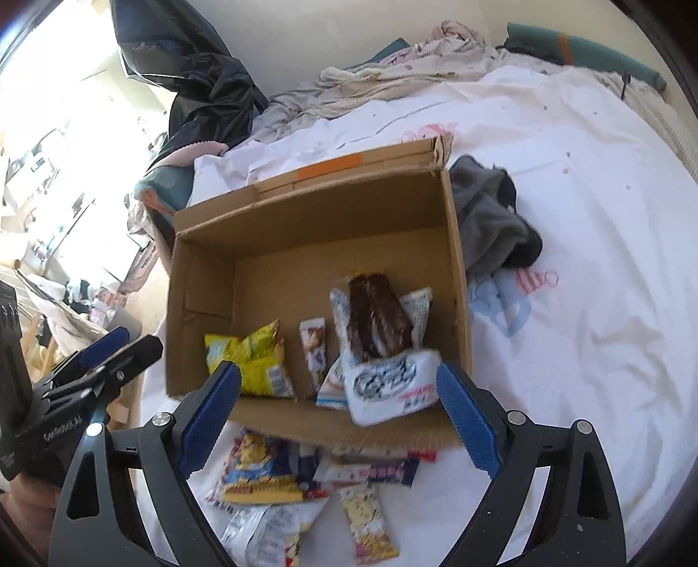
Q: Estimate the camera's range to the small brown-and-white bar @ (314, 349).
A: Depth: 10.5 in.
Q: Let me know the depth of the open cardboard box @ (306, 218).
A: Its depth is about 9.5 in.
Q: Check: the grey cloth @ (493, 223) nearer than 12 in to camera?
A: yes
Q: What's the distance from my viewpoint to the yellow snack bag @ (255, 360)?
A: Looks like 10.3 in.
Q: How far is the blue-and-yellow cartoon packet @ (262, 473) from me, looking through this camera?
A: Its depth is about 7.5 in.
Q: how far is it the spot at pixel (410, 240) to the blue-and-yellow cartoon packet @ (262, 473)
A: I'd say 10.4 in.
Q: the spot at pixel (140, 324) vs the spot at pixel (272, 409), which is further away
A: Looks like the spot at pixel (140, 324).
Q: At what distance from the camera does the spot at pixel (410, 240) appear?
A: Maybe 10.3 in.
